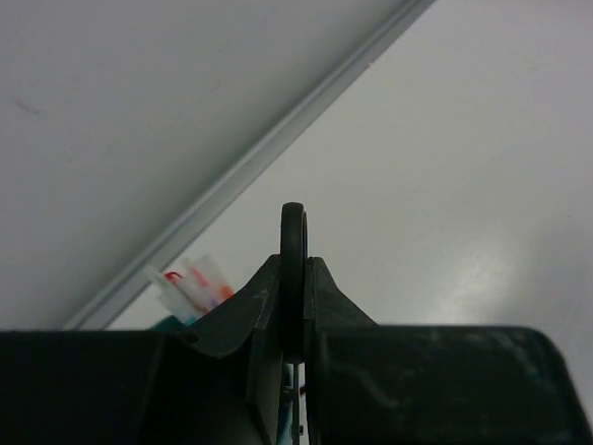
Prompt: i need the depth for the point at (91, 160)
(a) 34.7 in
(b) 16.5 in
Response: b

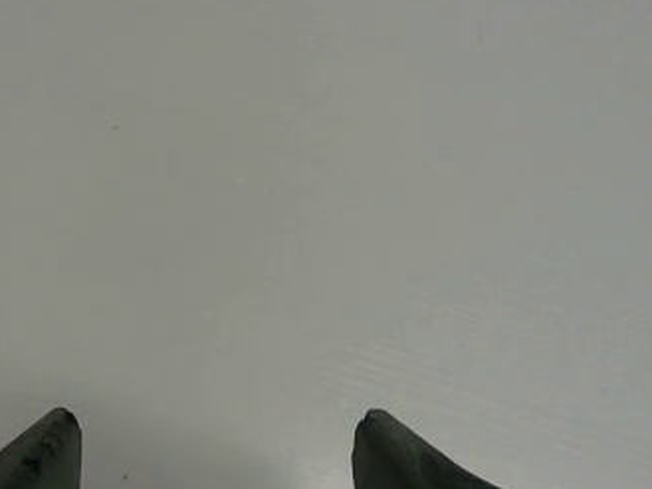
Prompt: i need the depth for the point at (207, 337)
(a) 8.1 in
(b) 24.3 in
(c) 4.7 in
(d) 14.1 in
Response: d

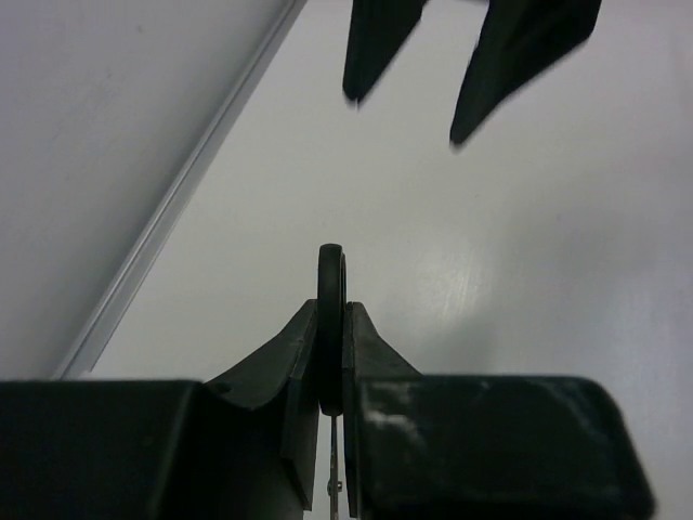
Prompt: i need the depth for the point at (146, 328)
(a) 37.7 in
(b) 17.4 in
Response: b

